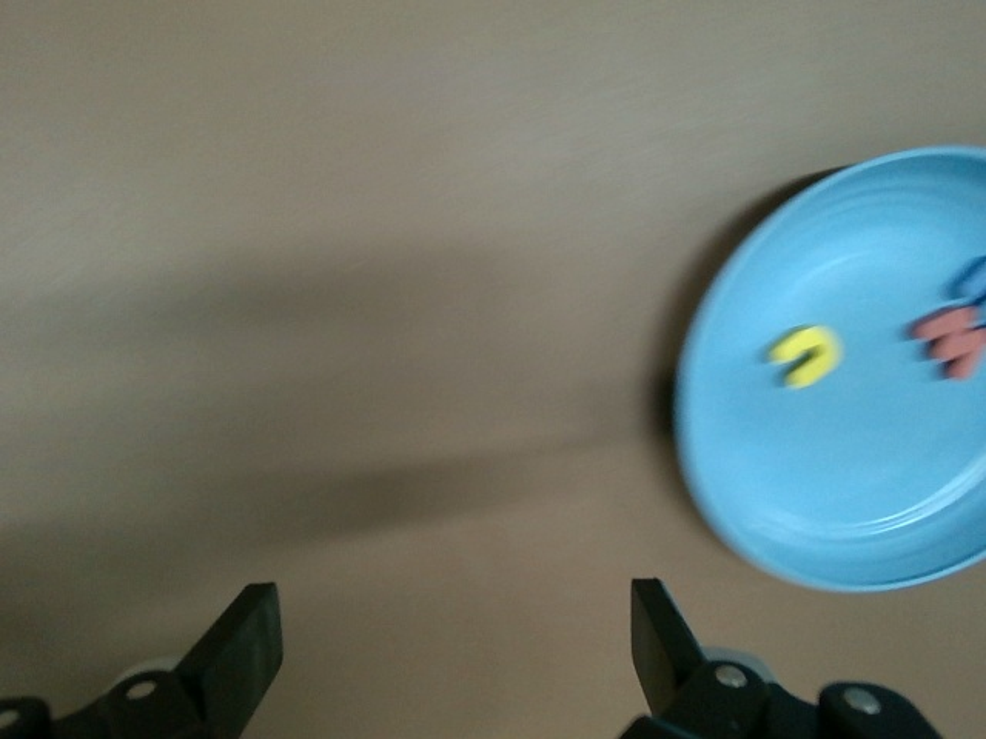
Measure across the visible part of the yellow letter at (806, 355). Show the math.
Physical span ≈ 2.6 cm
Edge pixels: (790, 330), (821, 378)
Span in the image = sqrt((821 - 790)^2 + (378 - 330)^2) = 57 px
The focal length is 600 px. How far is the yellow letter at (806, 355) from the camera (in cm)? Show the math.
Depth = focal length * physical span / span in the image = 600 * 2.6 / 57 = 27.4 cm
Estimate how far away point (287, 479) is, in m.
0.27
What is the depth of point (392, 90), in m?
0.24
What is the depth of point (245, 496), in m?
0.27
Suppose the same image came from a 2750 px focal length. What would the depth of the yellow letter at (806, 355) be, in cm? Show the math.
Depth = focal length * physical span / span in the image = 2750 * 2.6 / 57 = 125.4 cm
